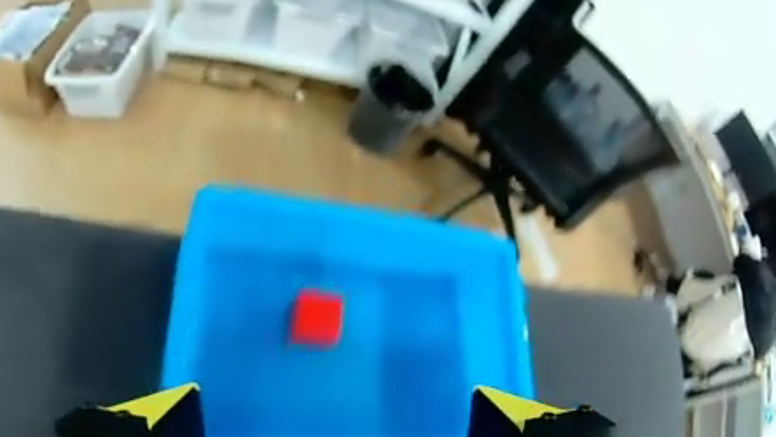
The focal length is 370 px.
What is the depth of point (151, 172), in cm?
103.5
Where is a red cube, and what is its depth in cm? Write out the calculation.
Pixel: (317, 312)
Opposite edges: (314, 343), (319, 292)
Size in pixels = sqrt((319 - 314)^2 + (343 - 292)^2) = 51 px
Actual size ≈ 3.3 cm
Distance = focal length * actual size / size in pixels = 370 * 3.3 / 51 = 23.9 cm
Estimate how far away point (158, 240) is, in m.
0.251
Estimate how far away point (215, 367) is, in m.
0.229
